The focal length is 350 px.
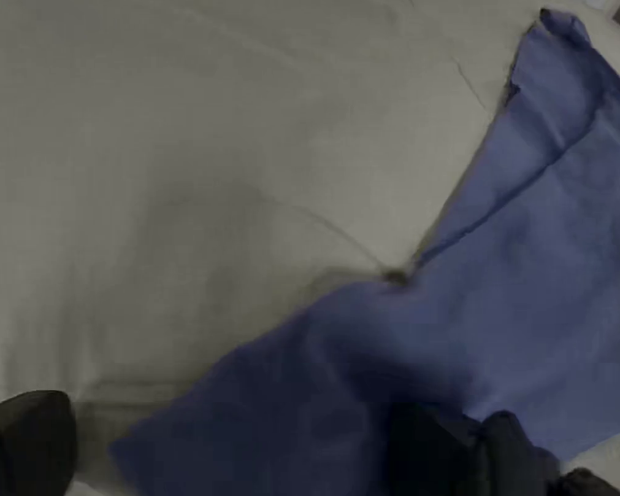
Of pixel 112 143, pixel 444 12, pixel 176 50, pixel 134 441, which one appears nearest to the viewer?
pixel 134 441

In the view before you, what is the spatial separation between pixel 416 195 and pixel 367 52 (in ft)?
0.325

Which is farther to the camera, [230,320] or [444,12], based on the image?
[444,12]

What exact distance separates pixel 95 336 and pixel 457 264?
0.467ft

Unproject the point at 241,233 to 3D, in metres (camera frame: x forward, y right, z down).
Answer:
(0.125, -0.025, -0.005)

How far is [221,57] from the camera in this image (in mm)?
159

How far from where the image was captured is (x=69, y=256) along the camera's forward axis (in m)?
0.106

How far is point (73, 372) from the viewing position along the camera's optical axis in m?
0.093

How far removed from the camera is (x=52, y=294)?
3.91 inches

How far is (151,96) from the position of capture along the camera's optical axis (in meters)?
0.140

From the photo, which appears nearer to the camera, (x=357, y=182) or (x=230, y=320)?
(x=230, y=320)

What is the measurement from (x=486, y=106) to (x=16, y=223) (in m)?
0.259

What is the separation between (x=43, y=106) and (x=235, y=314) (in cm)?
14.0

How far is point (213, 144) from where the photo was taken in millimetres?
137

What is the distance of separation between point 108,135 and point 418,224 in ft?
0.455

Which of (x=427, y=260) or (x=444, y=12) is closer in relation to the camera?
(x=427, y=260)

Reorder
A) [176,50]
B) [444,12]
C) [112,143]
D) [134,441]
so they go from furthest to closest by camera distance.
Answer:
1. [444,12]
2. [176,50]
3. [112,143]
4. [134,441]

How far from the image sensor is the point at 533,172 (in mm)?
177

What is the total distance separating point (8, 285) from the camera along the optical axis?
95 millimetres

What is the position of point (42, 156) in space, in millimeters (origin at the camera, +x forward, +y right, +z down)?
(117, -115, -41)

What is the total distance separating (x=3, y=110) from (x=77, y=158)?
0.066 meters

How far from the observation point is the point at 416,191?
152mm

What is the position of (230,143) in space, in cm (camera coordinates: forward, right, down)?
(13.9, -3.2, -4.4)
